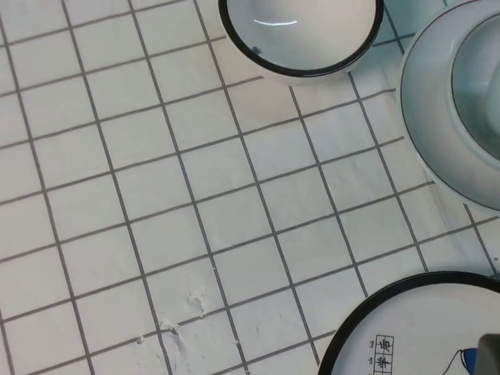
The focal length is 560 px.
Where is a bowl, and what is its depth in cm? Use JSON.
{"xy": [303, 39], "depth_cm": 41.3}
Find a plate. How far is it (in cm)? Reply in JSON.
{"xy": [396, 369], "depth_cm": 38.0}
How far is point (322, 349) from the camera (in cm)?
38.5
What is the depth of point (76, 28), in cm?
42.1
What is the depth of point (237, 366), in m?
0.38
